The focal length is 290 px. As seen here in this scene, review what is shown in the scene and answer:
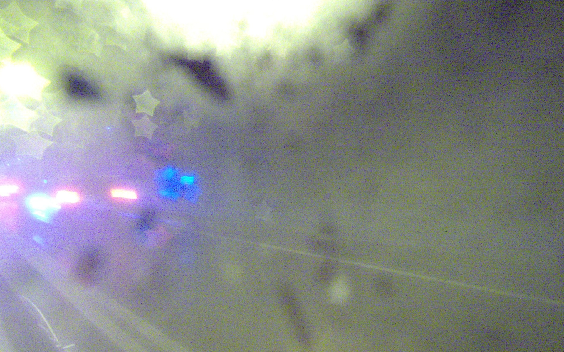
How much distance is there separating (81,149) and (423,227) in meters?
22.1

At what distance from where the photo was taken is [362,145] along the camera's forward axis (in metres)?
6.87

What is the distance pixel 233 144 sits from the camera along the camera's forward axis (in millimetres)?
9954

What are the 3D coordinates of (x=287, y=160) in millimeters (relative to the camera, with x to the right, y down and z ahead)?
(280, -419, 8344)

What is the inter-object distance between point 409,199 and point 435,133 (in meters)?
1.40

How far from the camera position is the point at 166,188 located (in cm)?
1275

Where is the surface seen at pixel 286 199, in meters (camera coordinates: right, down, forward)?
(0.26, 0.67, 8.28)

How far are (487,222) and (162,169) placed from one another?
12.0 m

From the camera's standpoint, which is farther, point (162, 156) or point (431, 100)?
point (162, 156)

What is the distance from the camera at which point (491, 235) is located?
5173 millimetres

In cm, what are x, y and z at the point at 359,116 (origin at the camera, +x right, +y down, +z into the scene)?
(190, -134, 684)

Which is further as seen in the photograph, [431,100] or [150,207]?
[150,207]

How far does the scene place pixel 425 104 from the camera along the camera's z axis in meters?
5.94

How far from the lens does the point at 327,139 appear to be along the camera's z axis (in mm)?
7476

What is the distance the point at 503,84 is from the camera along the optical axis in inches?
200

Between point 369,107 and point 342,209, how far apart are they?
7.85ft

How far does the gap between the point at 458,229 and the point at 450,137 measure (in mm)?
1715

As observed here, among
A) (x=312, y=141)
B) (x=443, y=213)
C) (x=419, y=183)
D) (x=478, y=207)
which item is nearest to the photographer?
(x=478, y=207)

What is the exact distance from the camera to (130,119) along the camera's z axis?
14184 millimetres

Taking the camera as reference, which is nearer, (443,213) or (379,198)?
(443,213)

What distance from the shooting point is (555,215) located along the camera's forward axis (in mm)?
4632

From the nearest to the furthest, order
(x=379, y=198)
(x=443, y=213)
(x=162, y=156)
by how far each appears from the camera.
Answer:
(x=443, y=213) → (x=379, y=198) → (x=162, y=156)

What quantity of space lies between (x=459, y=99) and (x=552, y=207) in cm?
228
